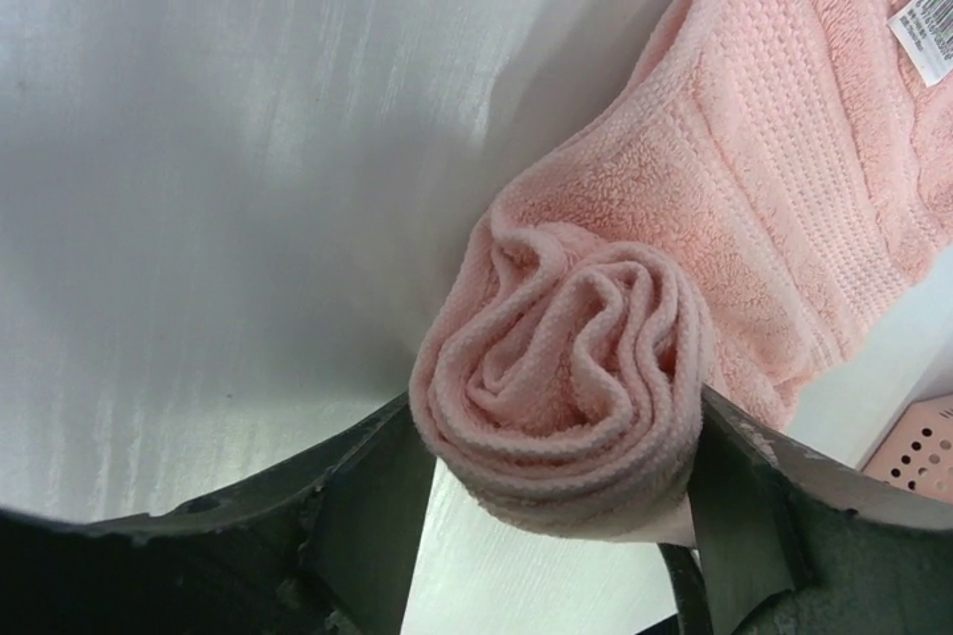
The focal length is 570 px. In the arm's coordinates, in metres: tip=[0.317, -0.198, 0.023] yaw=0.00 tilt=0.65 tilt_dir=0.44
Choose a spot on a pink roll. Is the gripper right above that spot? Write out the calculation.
Pink roll: pixel (564, 377)
Going straight down, the gripper lands at: (554, 390)
Error right in the picture ≈ -0.013 m
Error up in the picture ≈ 0.028 m
Picture right, in the arm's axes = (cos(yaw), sin(yaw)) = (cos(0.00), sin(0.00)) = (1.000, 0.000)
Picture up, in the arm's axes = (-sin(yaw), cos(yaw)) = (0.000, 1.000)
Move = error right * picture right + error up * picture up = -0.013 * (1.000, 0.000) + 0.028 * (0.000, 1.000) = (-0.013, 0.028) m
Goal = tip + move = (0.317, -0.198) + (-0.013, 0.028) = (0.304, -0.170) m
Distance to move = sqrt((-0.013)^2 + 0.028^2) = 0.031 m
Lined up (within 0.02 m)? 0.031 >= 0.02, so no
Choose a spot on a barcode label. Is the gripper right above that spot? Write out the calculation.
Barcode label: pixel (943, 29)
Going straight down, the gripper lands at: (554, 390)
Error right in the picture ≈ 0.143 m
Error up in the picture ≈ 0.073 m
Picture right, in the arm's axes = (cos(yaw), sin(yaw)) = (cos(0.00), sin(0.00)) = (1.000, 0.000)
Picture up, in the arm's axes = (-sin(yaw), cos(yaw)) = (0.000, 1.000)
Move = error right * picture right + error up * picture up = 0.143 * (1.000, 0.000) + 0.073 * (0.000, 1.000) = (0.143, 0.073) m
Goal = tip + move = (0.317, -0.198) + (0.143, 0.073) = (0.460, -0.125) m
Distance to move = sqrt(0.143^2 + 0.073^2) = 0.161 m
Lined up (within 0.02 m)? 0.161 >= 0.02, so no
